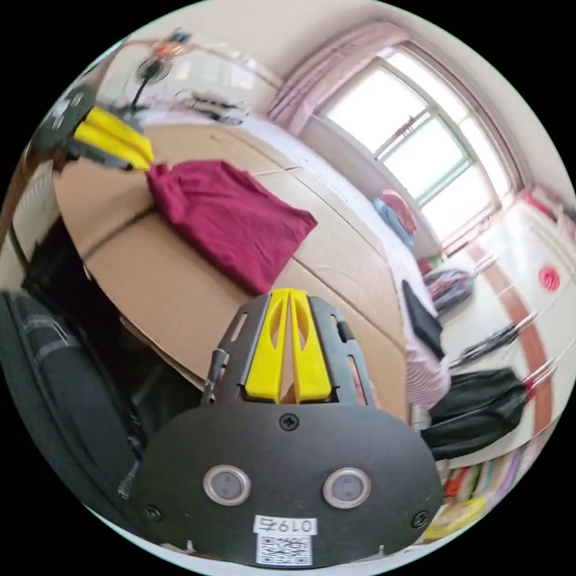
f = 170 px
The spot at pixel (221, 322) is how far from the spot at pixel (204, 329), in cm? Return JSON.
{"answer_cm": 2.1}

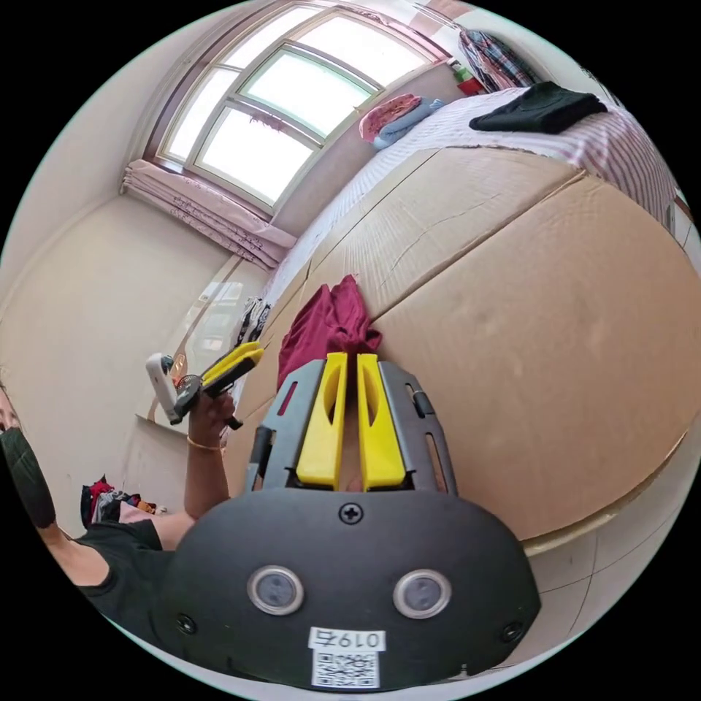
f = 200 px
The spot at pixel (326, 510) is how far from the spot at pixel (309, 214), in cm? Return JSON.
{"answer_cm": 254.2}

